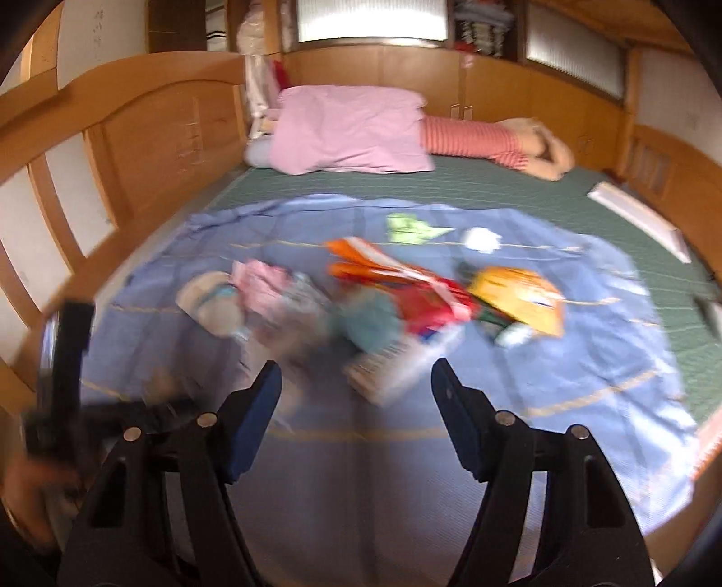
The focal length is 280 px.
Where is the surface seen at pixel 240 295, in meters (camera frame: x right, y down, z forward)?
(-0.156, 0.003, 0.349)

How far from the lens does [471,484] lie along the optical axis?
19.3 cm

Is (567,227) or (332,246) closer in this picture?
(332,246)

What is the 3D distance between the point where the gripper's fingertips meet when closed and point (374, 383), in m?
0.142

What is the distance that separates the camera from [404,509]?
0.184 metres

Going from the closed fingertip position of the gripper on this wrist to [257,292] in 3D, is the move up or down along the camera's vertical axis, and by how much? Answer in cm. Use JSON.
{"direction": "up", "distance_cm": 3.8}

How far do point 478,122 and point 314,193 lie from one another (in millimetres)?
769

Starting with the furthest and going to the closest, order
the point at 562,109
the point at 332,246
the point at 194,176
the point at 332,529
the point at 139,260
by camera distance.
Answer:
the point at 562,109, the point at 194,176, the point at 139,260, the point at 332,246, the point at 332,529

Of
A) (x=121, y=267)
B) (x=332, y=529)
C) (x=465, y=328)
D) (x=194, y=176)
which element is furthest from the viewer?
(x=194, y=176)

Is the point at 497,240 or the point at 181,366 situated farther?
the point at 497,240

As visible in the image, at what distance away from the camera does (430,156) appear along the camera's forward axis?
0.889 metres

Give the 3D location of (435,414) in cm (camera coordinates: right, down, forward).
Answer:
(7.8, 12.1, 25.2)

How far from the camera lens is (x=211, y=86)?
58.3 centimetres

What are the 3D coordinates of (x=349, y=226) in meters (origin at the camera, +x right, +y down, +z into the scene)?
(-0.016, -0.126, 0.514)

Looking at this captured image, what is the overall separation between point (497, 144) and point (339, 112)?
0.593m

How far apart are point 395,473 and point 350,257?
26.8cm

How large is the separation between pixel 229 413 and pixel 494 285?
0.994 ft

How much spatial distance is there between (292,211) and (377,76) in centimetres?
97.1

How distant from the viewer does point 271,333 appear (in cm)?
25.8

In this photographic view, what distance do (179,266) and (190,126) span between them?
0.438 m

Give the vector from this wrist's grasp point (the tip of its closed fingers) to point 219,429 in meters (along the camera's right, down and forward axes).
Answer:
(-0.043, 0.005, -0.060)

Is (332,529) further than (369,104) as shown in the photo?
No

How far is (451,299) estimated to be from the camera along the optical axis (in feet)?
1.031

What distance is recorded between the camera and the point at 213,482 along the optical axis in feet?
0.159

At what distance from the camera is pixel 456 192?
64.6 cm

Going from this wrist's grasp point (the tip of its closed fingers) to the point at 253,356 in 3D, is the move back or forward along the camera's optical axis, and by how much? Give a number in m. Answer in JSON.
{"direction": "forward", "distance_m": 0.114}

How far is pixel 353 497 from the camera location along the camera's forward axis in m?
0.195
